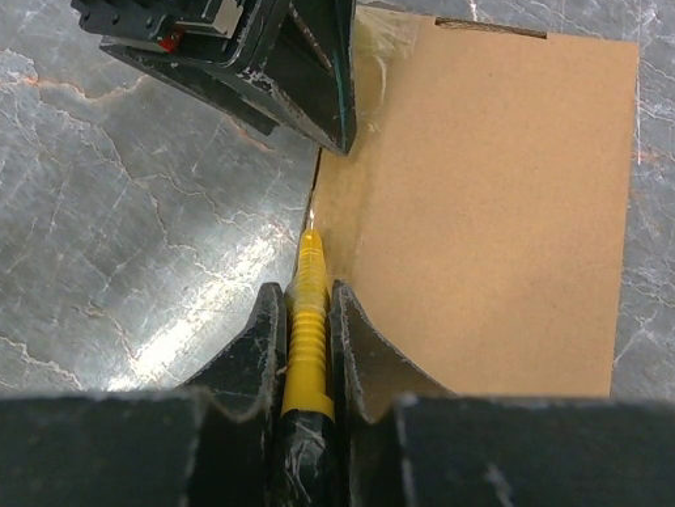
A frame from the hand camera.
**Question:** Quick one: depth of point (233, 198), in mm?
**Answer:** Somewhere near 254 mm.

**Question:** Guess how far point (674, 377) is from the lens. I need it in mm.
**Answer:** Around 239 mm.

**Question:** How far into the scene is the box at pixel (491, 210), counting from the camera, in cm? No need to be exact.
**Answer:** About 22 cm from the camera.

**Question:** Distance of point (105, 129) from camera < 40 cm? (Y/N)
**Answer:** Y

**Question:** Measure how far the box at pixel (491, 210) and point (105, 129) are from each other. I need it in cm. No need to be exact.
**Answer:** The distance is about 20 cm.

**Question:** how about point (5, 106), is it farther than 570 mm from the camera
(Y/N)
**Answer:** N

